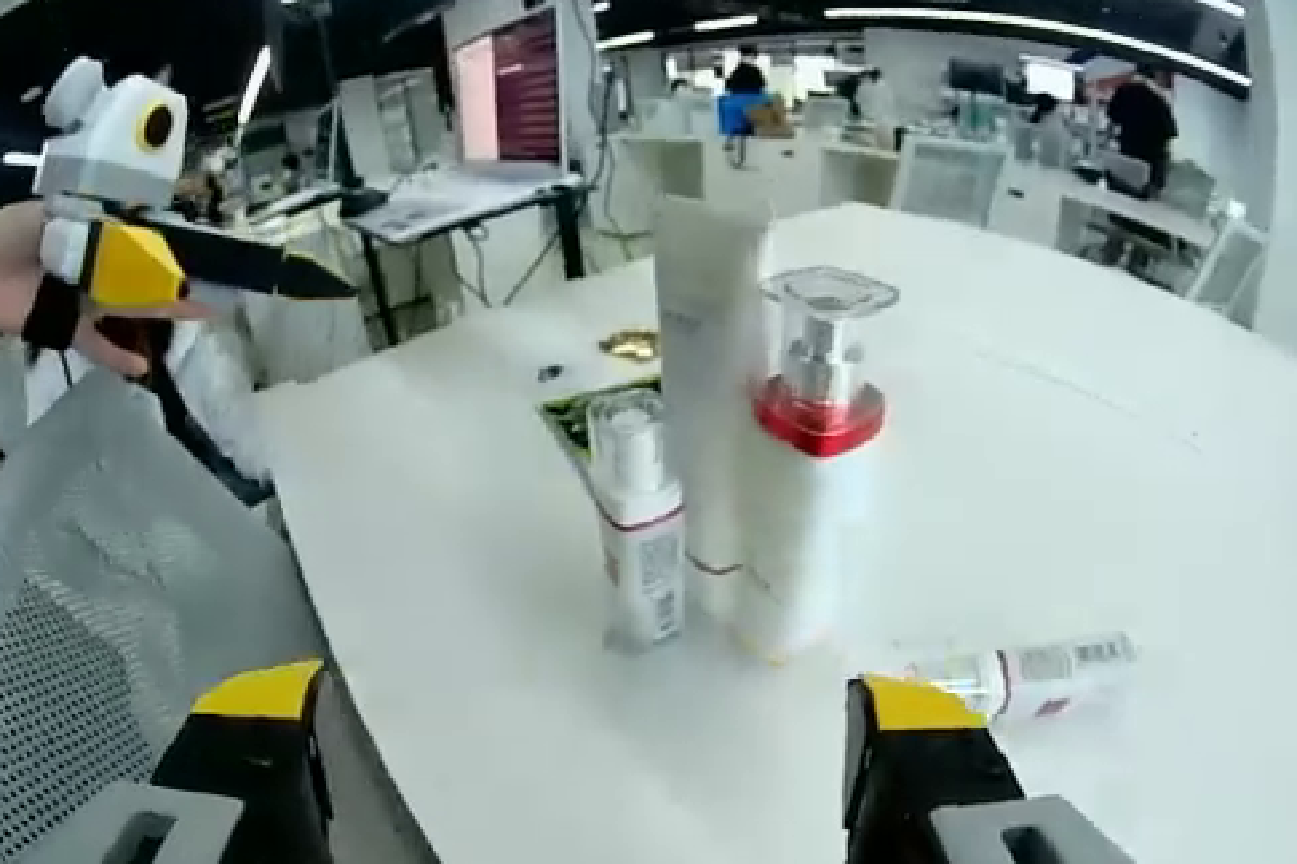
The small white bottle near (x=635, y=488) has a width of 1.2 inches.
Along the camera's viewing axis, the small white bottle near (x=635, y=488) is 7.9 inches out.
